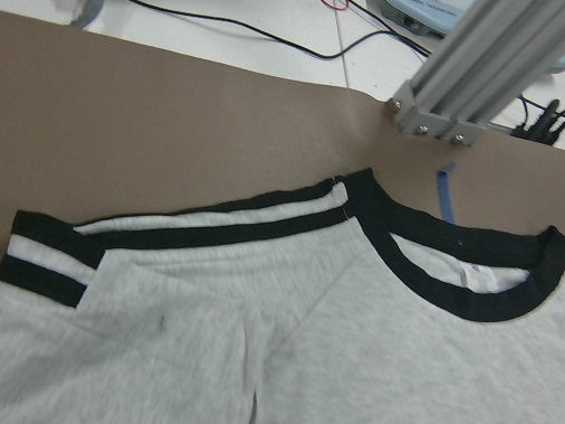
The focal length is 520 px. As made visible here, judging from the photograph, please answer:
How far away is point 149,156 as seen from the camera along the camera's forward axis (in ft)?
0.96

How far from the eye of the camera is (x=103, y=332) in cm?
23.3

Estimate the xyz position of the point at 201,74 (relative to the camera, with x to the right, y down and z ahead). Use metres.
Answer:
(-0.053, -0.089, 0.340)

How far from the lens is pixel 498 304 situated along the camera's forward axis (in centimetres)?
33.0

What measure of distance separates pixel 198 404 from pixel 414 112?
9.55 inches

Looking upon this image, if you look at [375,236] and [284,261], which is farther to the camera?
[375,236]

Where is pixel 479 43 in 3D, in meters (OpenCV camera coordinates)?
(0.118, -0.101, 0.315)

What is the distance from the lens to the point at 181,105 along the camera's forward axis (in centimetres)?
32.1

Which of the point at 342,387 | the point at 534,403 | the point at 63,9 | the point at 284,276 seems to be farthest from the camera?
the point at 63,9

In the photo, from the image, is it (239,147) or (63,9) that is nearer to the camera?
(239,147)

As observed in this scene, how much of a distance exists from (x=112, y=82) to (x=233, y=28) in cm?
26.3

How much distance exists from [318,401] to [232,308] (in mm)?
62

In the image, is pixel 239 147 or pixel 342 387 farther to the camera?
pixel 239 147

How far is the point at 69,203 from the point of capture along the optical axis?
0.858 ft

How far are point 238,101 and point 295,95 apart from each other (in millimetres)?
45

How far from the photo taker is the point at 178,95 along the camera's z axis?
1.062ft

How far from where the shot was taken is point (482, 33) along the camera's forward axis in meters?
0.31

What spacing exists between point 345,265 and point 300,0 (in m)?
0.42

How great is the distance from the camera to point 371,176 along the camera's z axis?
33.2cm

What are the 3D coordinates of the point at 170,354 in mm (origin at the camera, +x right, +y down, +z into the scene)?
(-52, 66, 239)

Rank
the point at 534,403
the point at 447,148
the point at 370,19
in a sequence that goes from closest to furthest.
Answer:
the point at 534,403, the point at 447,148, the point at 370,19

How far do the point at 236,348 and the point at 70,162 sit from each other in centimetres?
13.0

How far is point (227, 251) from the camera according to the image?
27.6 cm
